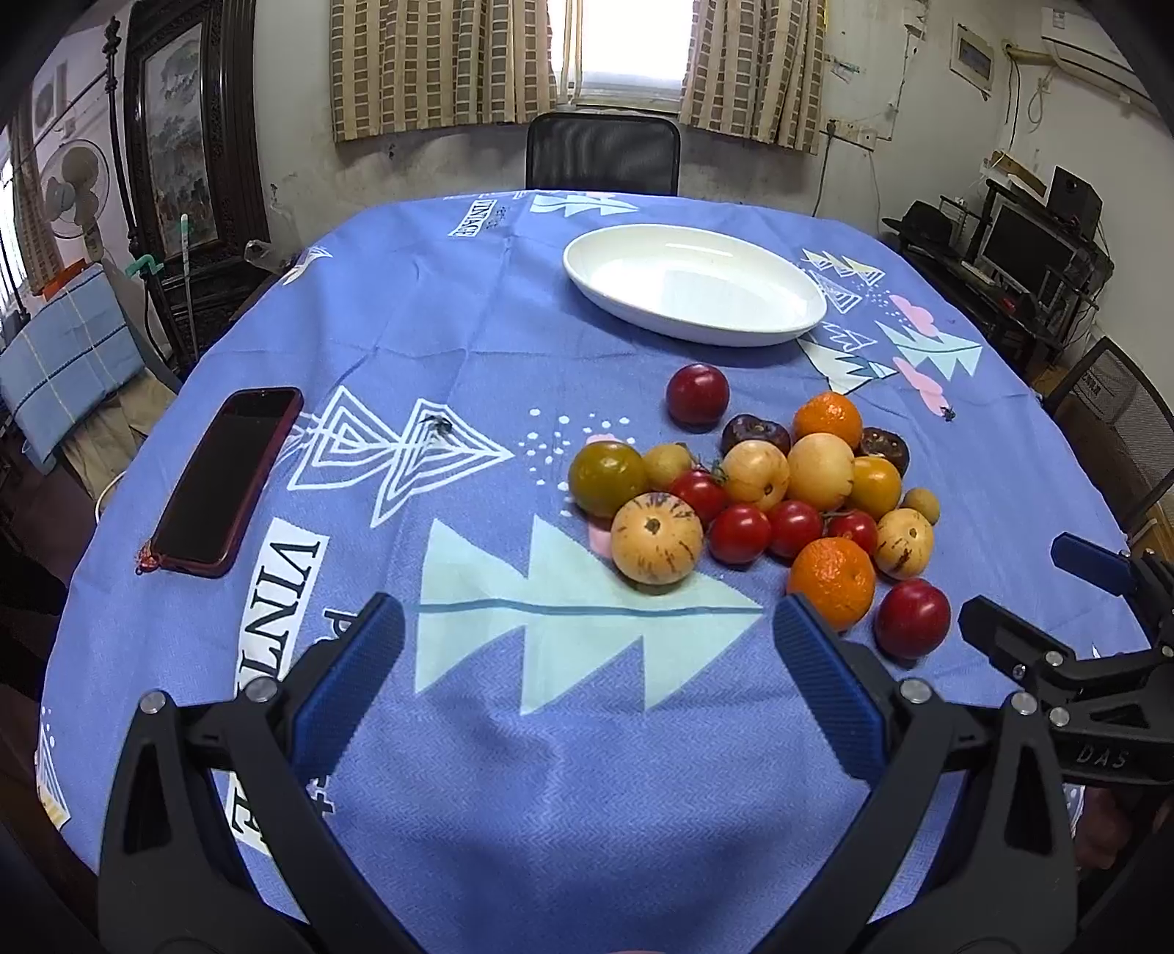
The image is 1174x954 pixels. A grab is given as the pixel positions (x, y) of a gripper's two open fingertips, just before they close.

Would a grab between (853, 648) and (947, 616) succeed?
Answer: Yes

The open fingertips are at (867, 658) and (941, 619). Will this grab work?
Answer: Yes

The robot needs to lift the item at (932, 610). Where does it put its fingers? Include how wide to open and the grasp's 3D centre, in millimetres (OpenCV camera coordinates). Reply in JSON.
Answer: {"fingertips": [[874, 579], [930, 676]], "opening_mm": 63, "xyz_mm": [160, 82, 175]}

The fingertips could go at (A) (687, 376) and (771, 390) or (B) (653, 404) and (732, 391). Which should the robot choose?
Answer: B

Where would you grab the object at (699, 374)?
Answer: [[650, 393], [742, 407]]

